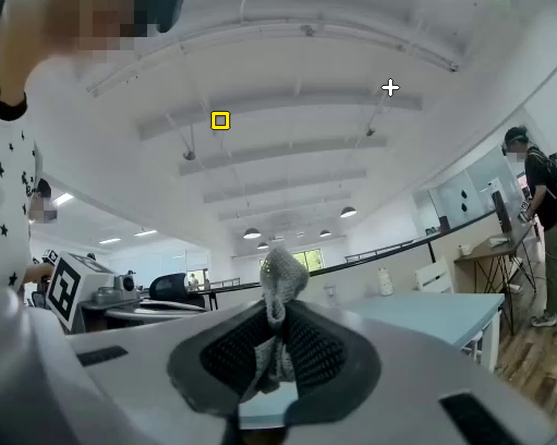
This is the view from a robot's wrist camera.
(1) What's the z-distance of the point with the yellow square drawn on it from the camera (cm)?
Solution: Its depth is about 246 centimeters.
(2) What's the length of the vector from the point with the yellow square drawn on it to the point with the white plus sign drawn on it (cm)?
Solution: I'd say 312 centimeters.
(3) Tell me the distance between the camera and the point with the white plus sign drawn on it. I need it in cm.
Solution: It's 207 centimeters away.
